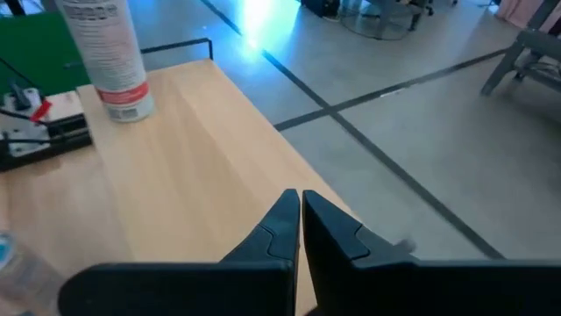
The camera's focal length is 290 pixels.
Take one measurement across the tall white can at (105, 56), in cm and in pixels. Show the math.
Actual size ≈ 5.9 cm
Edges: (85, 65), (137, 42)
Size in the image = √((137 − 85)² + (65 − 42)²) = 57 px
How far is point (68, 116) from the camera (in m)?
0.53
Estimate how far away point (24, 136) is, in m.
0.48
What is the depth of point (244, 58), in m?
2.46
